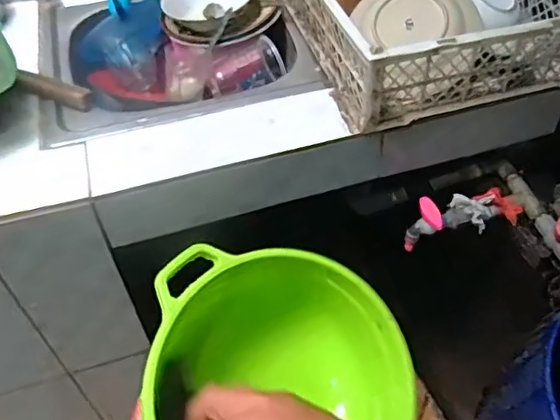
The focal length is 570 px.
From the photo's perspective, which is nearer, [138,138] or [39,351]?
[138,138]

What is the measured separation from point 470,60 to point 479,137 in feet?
0.60

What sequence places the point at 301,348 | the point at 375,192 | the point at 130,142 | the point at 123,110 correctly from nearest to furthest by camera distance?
1. the point at 301,348
2. the point at 130,142
3. the point at 123,110
4. the point at 375,192

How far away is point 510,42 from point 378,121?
0.714 ft

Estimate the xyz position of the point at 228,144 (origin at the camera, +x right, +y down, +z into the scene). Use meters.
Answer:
(-0.072, -0.094, 0.807)

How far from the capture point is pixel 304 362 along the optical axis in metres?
0.54

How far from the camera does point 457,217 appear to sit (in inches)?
34.91

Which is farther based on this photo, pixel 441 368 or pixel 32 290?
pixel 441 368

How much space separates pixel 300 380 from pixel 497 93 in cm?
54.7

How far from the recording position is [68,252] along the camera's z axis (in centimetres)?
80.5

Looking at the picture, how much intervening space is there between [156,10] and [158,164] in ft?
1.10

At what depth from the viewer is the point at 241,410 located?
1.346 ft

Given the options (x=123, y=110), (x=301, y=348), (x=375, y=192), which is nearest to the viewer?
(x=301, y=348)

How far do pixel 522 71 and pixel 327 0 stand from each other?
31.3cm

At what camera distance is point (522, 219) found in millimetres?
888

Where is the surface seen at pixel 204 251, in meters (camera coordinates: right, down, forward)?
(-0.059, 0.032, 0.459)

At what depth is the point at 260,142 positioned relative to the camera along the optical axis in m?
0.81

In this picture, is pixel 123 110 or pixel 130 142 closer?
pixel 130 142

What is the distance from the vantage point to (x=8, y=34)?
3.158 feet

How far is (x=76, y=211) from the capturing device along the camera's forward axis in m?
0.76

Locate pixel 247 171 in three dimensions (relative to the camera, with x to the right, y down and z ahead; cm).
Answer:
(-4.5, -5.6, 81.4)

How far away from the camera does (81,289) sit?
2.807ft

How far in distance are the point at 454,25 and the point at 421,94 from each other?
0.12 meters
